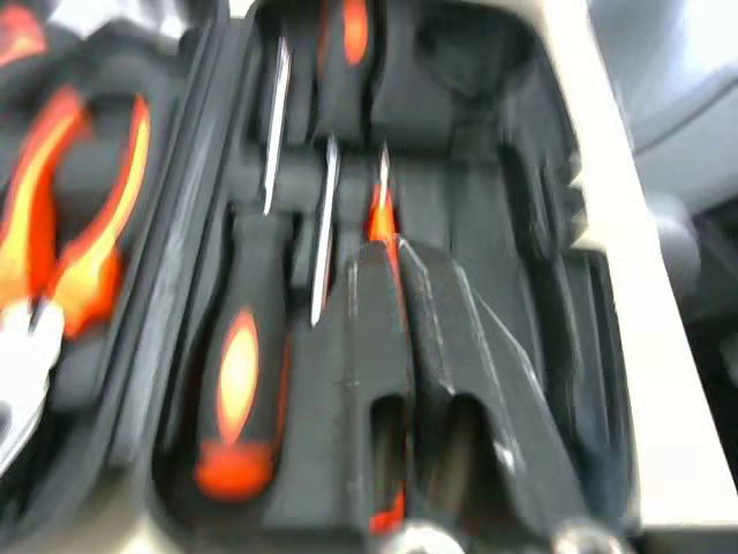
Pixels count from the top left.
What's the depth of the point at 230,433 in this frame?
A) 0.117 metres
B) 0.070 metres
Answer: A)
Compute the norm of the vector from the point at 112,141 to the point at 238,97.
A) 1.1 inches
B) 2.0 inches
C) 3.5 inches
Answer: B)
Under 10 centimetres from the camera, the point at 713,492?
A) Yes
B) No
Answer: B)
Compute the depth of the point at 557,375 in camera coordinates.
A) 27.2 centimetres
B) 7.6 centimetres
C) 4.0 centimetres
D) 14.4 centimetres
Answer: D)
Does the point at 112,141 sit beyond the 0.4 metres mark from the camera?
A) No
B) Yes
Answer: A)
